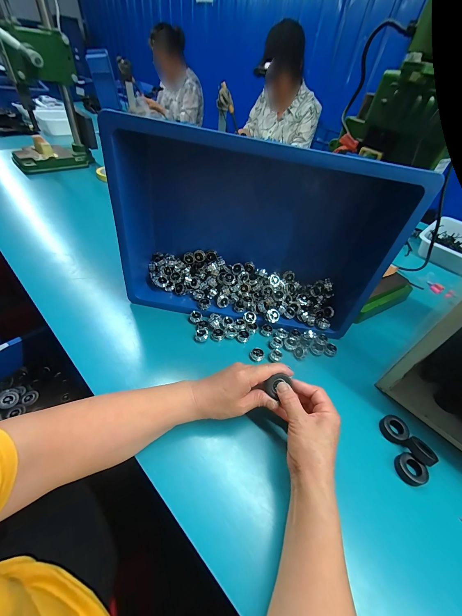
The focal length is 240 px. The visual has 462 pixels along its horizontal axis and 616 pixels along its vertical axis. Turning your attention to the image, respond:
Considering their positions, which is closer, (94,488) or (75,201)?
(94,488)

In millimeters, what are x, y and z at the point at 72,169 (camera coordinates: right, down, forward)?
(-646, -566, 996)

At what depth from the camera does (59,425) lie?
0.271 m

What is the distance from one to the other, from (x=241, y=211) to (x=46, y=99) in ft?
6.659

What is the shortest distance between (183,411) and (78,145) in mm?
1234

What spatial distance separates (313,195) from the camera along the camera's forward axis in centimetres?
47.0

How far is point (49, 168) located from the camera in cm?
96.2

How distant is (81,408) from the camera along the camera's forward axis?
0.967ft

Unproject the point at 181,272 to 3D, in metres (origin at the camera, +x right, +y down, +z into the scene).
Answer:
(-0.107, -0.076, 0.531)

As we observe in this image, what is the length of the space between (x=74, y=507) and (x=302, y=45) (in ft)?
6.663

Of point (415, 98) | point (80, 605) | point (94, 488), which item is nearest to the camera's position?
point (80, 605)

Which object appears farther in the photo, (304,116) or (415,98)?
(304,116)

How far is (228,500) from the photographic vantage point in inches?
11.52

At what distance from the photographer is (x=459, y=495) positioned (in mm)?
337

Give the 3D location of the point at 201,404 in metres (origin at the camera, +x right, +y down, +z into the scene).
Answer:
(-0.038, 0.126, 0.318)

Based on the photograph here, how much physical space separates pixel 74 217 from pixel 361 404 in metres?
1.291

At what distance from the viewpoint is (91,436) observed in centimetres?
27.4

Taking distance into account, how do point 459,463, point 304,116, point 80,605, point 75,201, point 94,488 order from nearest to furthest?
point 80,605
point 459,463
point 94,488
point 75,201
point 304,116

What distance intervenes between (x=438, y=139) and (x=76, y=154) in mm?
1230

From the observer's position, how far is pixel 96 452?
0.903 ft

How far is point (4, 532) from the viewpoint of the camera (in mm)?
401

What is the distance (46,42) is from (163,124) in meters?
1.227

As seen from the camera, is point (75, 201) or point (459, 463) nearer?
point (459, 463)
